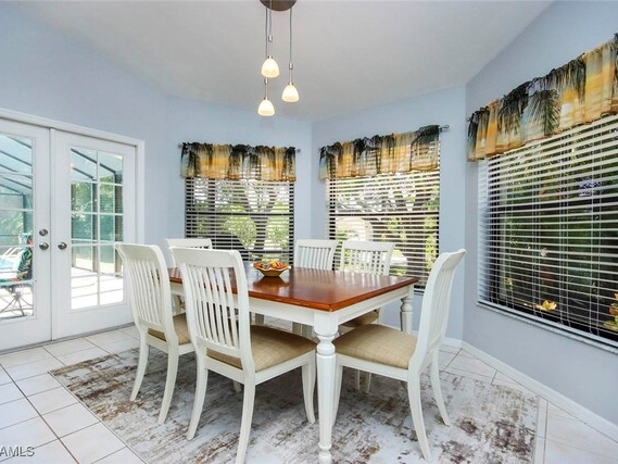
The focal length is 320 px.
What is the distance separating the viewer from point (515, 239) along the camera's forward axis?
2479 millimetres

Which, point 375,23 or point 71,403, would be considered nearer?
point 71,403

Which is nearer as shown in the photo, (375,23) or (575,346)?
(575,346)

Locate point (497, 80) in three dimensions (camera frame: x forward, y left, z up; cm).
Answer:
(265, -154, 123)

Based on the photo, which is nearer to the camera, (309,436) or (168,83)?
(309,436)

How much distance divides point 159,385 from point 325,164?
2.91 meters

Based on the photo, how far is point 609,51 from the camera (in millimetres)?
1661

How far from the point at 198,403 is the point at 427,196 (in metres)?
2.80

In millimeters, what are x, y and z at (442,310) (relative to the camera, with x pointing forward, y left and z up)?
(1716, -707, -414)

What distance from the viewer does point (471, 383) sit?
231 centimetres

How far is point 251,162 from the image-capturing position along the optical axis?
156 inches

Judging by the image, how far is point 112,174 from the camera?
3.30 metres

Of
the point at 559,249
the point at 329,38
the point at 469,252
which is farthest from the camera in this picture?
the point at 469,252

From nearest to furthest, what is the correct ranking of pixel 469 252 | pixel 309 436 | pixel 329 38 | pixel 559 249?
pixel 309 436, pixel 559 249, pixel 329 38, pixel 469 252

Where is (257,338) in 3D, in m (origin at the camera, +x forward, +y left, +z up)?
(1.76, 0.28, -0.58)

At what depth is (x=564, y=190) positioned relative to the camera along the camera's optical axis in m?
2.07

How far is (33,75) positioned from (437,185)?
3.75m

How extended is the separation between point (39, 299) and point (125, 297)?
737 mm

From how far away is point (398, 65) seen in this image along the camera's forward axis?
2888mm

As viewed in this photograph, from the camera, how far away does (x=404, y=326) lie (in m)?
2.07

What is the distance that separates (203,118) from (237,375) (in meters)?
3.24

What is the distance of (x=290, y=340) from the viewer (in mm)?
1761

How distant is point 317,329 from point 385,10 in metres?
2.15
